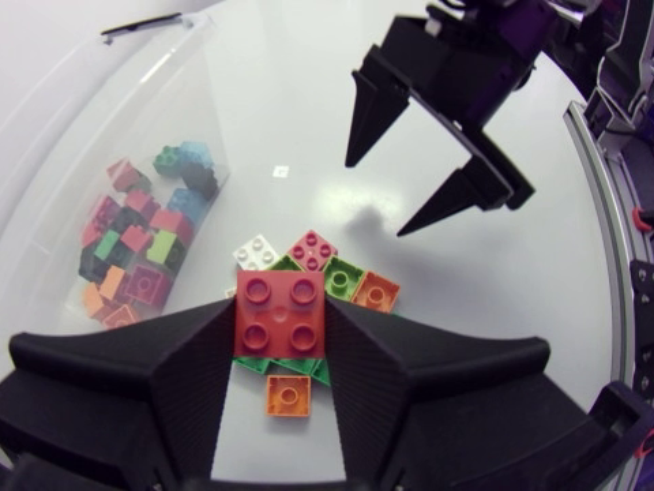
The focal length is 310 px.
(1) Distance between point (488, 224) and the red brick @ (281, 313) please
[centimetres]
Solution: The distance is about 26.9 cm.
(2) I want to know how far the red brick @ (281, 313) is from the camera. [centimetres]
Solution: Roughly 10.1 cm.
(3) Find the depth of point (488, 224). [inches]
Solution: 11.5 in or so.
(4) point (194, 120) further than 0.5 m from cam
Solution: No
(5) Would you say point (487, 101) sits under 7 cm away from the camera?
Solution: No
